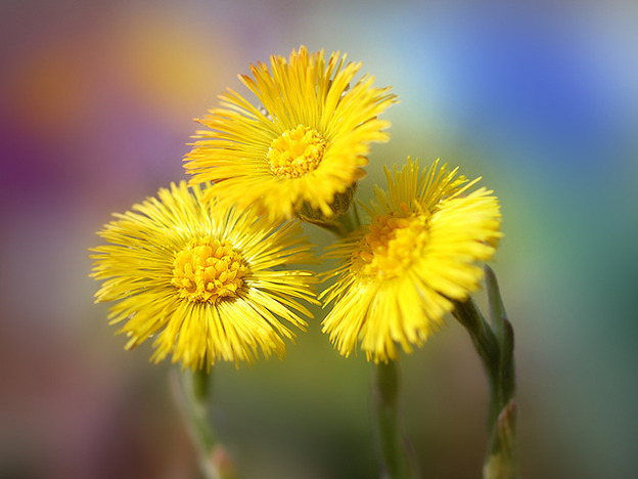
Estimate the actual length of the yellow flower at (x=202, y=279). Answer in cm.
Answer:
2.7 centimetres
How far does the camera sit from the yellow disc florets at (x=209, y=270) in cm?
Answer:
10.6 centimetres
